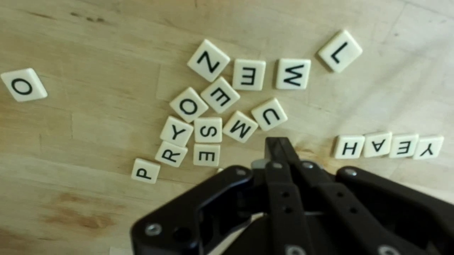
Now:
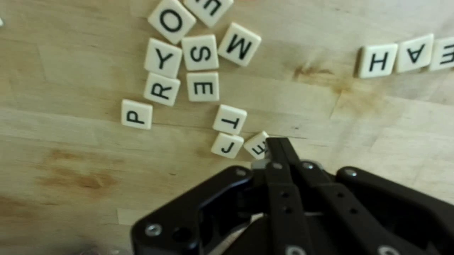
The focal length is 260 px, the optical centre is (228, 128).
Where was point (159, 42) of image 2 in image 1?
[176, 120]
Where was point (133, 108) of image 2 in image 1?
[144, 166]
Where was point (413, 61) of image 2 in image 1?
[376, 150]
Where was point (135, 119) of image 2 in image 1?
[144, 175]
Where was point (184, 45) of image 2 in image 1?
[196, 123]
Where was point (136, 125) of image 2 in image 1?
[144, 180]
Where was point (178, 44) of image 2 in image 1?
[191, 123]
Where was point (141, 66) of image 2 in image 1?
[157, 136]
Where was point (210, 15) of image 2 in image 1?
[221, 105]
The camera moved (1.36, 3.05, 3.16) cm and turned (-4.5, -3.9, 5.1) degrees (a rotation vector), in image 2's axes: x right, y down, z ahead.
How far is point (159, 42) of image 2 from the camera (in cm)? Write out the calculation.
Match in image 1: (176, 120)
Lens distortion: small
Without the rotation = (176, 120) rotated by (4.5, 3.9, -5.1) degrees = (193, 104)
Disparity in y = 104 - 42 = 62 px
Pixels from centre = 104 - 128 = -24 px
Depth = (focal length × move down - pixels from centre × move ahead) / disparity = (260 × 3.05 - (-24) × 3.16) / 62 = (793 - (-75.84)) / 62 = 868.84 / 62 = 14.0 cm
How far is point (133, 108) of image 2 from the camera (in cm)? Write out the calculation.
Match in image 1: (144, 166)
Lens distortion: small
Without the rotation = (144, 166) rotated by (4.5, 3.9, -5.1) degrees = (166, 151)
Disparity in y = 151 - 108 = 43 px
Pixels from centre = 151 - 128 = 23 px
Depth = (focal length × move down - pixels from centre × move ahead) / disparity = (260 × 3.05 - 23 × 3.16) / 43 = (793 - 72.68) / 43 = 720.32 / 43 = 16.8 cm
